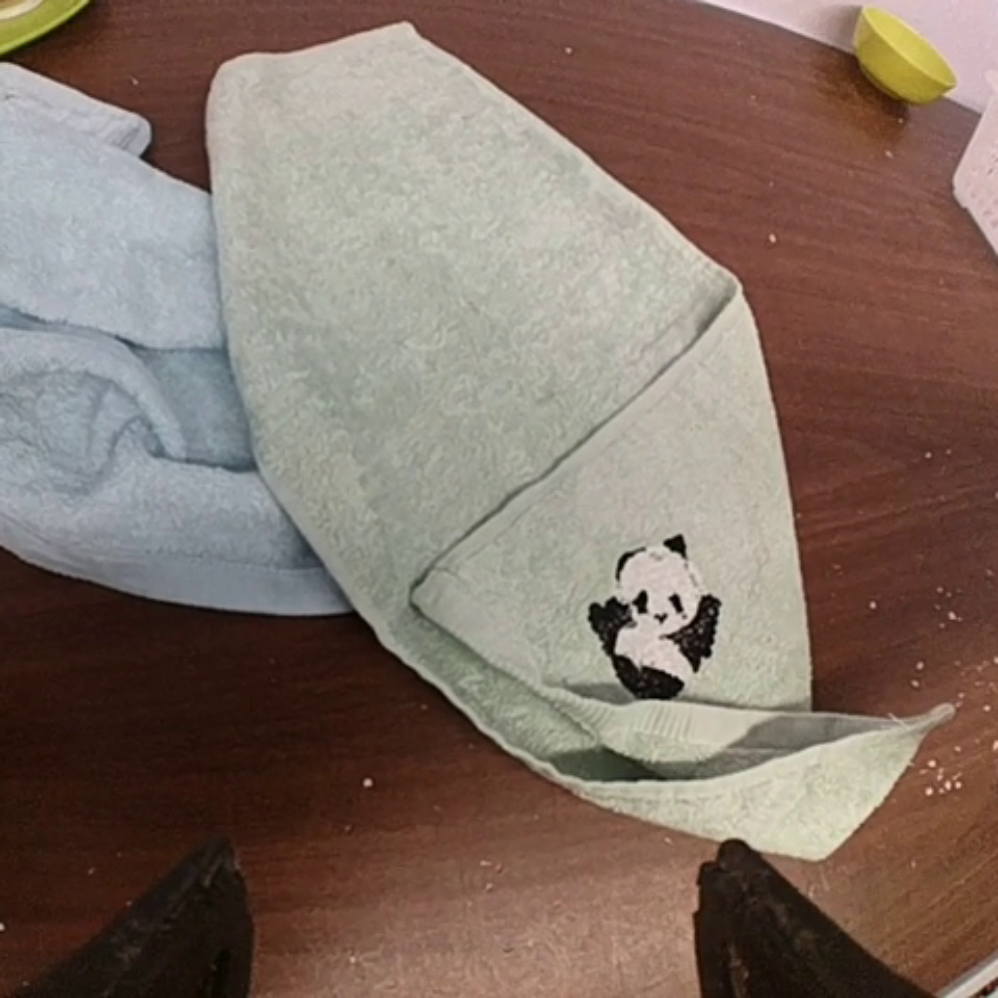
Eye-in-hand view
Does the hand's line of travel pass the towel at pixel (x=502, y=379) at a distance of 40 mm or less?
Yes.
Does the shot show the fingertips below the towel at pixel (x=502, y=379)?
Yes.
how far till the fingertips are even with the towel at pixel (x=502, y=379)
213 mm more.
